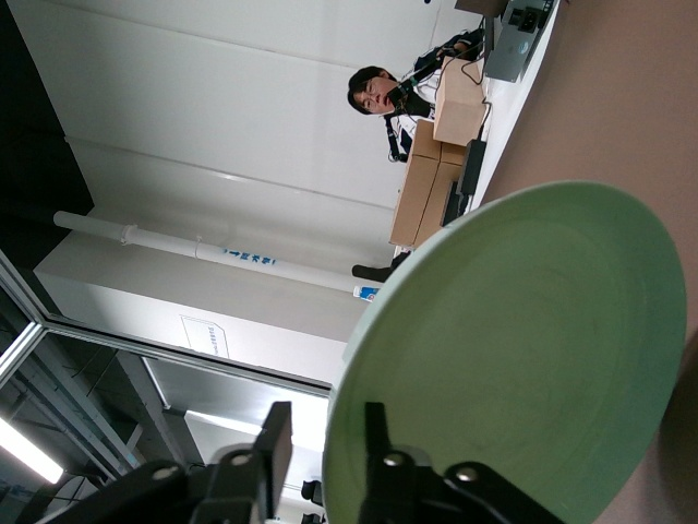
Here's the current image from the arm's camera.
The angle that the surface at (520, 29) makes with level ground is 74 degrees.
